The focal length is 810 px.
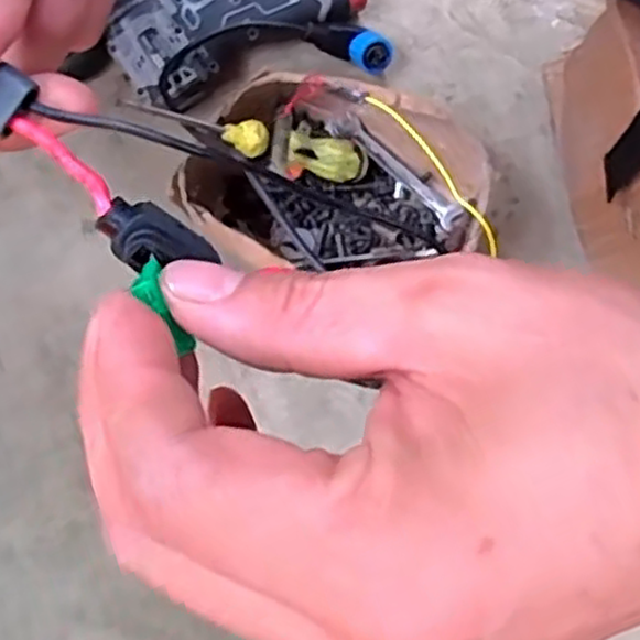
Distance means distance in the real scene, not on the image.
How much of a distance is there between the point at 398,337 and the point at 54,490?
0.542 m

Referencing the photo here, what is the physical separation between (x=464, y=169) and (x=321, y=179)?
0.113 meters

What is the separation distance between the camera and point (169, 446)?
0.448 ft

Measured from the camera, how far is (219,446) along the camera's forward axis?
0.137m

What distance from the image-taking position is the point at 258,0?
0.612 meters

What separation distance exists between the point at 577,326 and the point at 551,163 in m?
0.539

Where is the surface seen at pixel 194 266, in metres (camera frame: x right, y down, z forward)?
(-0.026, -0.012, 0.171)

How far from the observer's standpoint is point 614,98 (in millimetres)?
508

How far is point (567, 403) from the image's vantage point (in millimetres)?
132

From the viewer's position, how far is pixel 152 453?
0.446ft

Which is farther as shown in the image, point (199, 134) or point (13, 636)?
point (13, 636)

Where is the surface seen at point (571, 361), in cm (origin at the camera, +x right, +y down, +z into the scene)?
(4.1, 0.6, 13.6)

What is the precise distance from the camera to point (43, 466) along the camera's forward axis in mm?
634

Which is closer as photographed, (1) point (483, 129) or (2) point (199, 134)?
(2) point (199, 134)

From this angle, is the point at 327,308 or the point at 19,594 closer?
the point at 327,308

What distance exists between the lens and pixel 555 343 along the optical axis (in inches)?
5.47

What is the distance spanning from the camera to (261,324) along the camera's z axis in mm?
161

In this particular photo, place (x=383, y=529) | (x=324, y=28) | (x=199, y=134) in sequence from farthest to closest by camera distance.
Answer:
(x=324, y=28) → (x=199, y=134) → (x=383, y=529)

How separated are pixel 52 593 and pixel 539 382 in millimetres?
585

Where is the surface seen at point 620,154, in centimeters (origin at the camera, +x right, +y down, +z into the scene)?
(19.0, -10.5, 49.9)

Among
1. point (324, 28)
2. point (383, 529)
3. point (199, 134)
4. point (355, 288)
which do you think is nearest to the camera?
point (383, 529)

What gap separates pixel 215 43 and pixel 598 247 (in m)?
0.326
